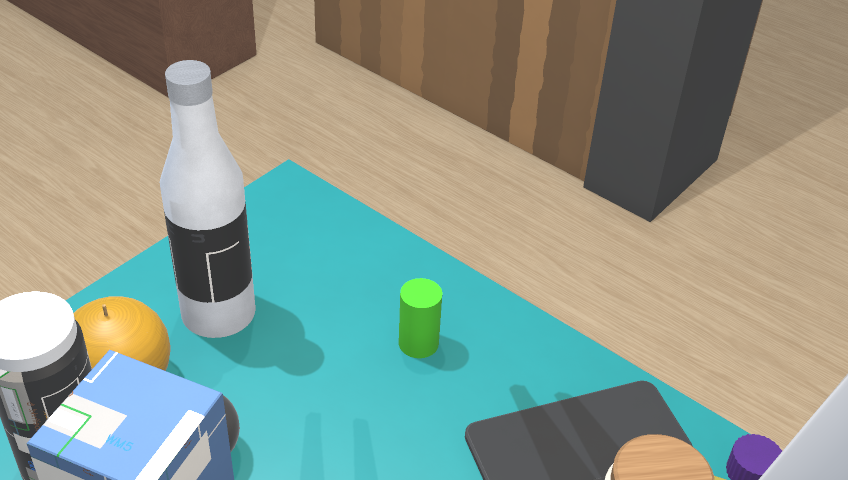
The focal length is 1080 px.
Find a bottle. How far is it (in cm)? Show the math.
Pixel: (205, 211)
Opposite edges: (163, 203), (244, 193)
Span in pixels = √((244 - 163)² + (203 - 193)²) = 82 px
Real span ≈ 5.8 cm
Distance from the camera = focal length · real span / span in pixels = 1080 · 5.8 / 82 = 76.4 cm
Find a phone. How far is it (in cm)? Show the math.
Pixel: (569, 434)
Opposite edges: (477, 466), (674, 417)
Span in pixels = √((674 - 477)² + (466 - 417)²) = 203 px
Real span ≈ 15.7 cm
Distance from the camera = focal length · real span / span in pixels = 1080 · 15.7 / 203 = 83.5 cm
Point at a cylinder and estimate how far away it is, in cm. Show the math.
Pixel: (420, 317)
Opposite edges: (418, 357), (421, 278)
Span in pixels = √((421 - 418)² + (357 - 278)²) = 79 px
Real span ≈ 6.4 cm
Distance from the camera = focal length · real span / span in pixels = 1080 · 6.4 / 79 = 87.5 cm
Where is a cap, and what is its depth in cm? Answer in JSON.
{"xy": [751, 457], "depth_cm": 76.8}
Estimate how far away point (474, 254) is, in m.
2.023
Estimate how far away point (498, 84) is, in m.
2.210
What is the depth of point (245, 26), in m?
2.413
